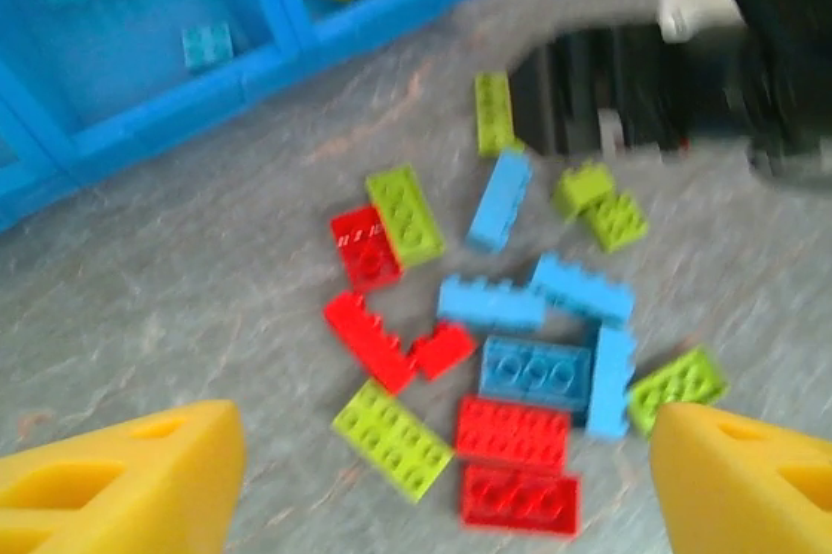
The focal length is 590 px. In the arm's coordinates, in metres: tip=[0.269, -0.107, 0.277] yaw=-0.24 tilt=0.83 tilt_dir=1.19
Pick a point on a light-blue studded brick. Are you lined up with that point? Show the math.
Light-blue studded brick: at (523, 372)
Going straight down, the gripper lands at: (383, 435)
Error right in the image ≈ 0.081 m
Error up in the image ≈ 0.034 m
Image right, in the arm's axes = (cos(yaw), sin(yaw)) = (cos(-0.24), sin(-0.24)) = (0.971, -0.238)
Image up, in the arm's axes = (-sin(yaw), cos(yaw)) = (0.238, 0.971)
Move = error right × image right + error up × image up = 0.081 × (0.971, -0.238) + 0.034 × (0.238, 0.971) = (0.087, 0.014) m
New position = tip + move = (0.269, -0.107) + (0.087, 0.014) = (0.356, -0.093) m
Distance to move = √(0.087² + 0.014²) = 0.088 m
Lined up (within 0.02 m)? 0.088 ≥ 0.02, so no
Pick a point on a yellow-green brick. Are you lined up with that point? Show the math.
Yellow-green brick: at (394, 190)
Going straight down, the gripper lands at: (383, 435)
Error right in the image ≈ 0.004 m
Error up in the image ≈ 0.152 m
Image right, in the arm's axes = (cos(yaw), sin(yaw)) = (cos(-0.24), sin(-0.24)) = (0.971, -0.238)
Image up, in the arm's axes = (-sin(yaw), cos(yaw)) = (0.238, 0.971)
Move = error right × image right + error up × image up = 0.004 × (0.971, -0.238) + 0.152 × (0.238, 0.971) = (0.040, 0.147) m
New position = tip + move = (0.269, -0.107) + (0.040, 0.147) = (0.309, 0.040) m
Distance to move = √(0.040² + 0.147²) = 0.152 m
Lined up (within 0.02 m)? 0.152 ≥ 0.02, so no
